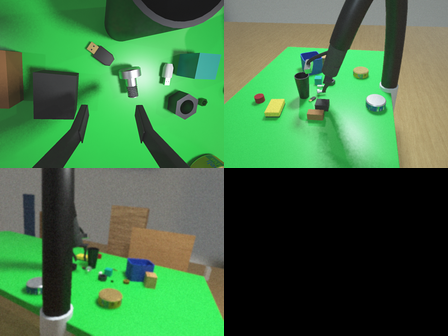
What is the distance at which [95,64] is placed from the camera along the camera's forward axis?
0.533ft

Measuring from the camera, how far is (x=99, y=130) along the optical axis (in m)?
0.185

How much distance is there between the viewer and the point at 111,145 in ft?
0.641

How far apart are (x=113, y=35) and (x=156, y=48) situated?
0.075 m

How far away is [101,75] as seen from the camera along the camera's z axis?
0.167 m

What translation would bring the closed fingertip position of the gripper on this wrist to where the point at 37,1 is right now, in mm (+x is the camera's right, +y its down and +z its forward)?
(-89, -124, 23)

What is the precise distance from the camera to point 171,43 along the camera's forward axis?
17.6 cm

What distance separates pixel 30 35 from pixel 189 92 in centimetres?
25.7

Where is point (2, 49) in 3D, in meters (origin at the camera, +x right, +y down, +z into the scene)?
(-0.134, -0.042, 0.139)

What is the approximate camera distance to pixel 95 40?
0.511ft

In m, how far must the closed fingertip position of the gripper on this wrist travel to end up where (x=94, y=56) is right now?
0.078

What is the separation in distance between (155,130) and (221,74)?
156 millimetres

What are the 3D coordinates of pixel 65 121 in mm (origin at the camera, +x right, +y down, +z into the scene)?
(-71, 56, 172)

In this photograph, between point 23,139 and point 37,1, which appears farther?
point 23,139

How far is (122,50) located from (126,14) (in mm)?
100

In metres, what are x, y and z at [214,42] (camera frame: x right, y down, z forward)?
(0.171, -0.070, 0.190)

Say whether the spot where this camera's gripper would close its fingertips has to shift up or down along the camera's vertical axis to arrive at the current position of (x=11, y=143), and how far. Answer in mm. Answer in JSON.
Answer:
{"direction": "down", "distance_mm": 60}

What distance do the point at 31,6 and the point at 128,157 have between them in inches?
10.57

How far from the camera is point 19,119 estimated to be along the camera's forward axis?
160mm

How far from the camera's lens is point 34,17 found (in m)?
0.138

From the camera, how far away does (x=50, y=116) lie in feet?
0.446

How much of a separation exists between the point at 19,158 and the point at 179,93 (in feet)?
0.879
